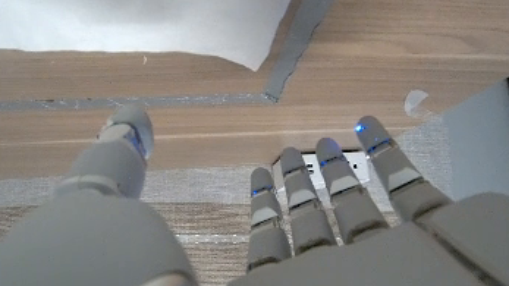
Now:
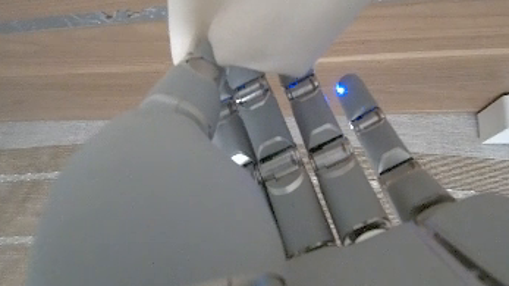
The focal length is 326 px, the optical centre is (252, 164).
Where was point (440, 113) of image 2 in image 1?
[243, 165]
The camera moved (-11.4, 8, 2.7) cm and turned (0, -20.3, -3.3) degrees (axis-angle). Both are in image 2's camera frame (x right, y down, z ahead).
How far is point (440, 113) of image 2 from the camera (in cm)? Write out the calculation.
Match in image 1: (243, 165)
Lens distortion: small
Corrected for the turn = (243, 165) rotated by (0, 20.3, 3.3) degrees = (362, 168)
Disparity in x = 362 - 440 = -78 px
Pixels from centre = 362 - 252 = 110 px
Depth = (focal length * move right - pixels from centre * move ahead) / disparity = (326 * (-11.4) - 110 * 2.7) / (-78) = (-3716.4 - 297) / (-78) = -4013.4 / (-78) = 51.5 cm
